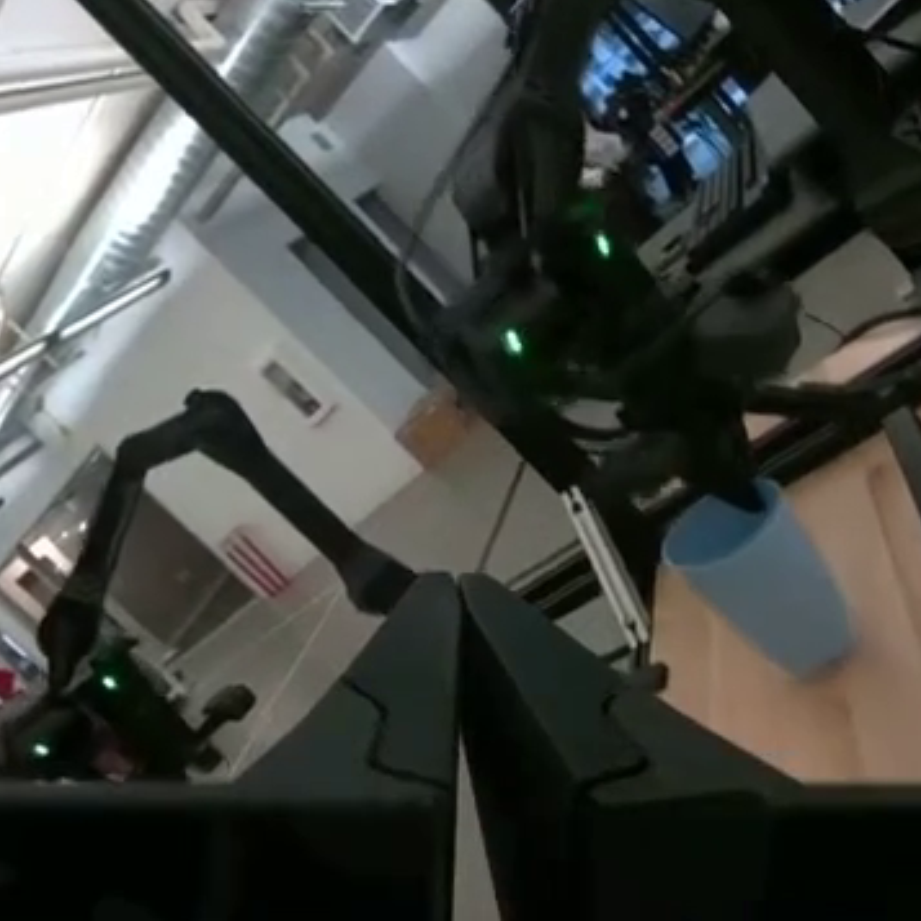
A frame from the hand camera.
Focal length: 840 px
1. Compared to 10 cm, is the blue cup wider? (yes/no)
no
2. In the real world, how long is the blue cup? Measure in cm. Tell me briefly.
About 12.7 cm.
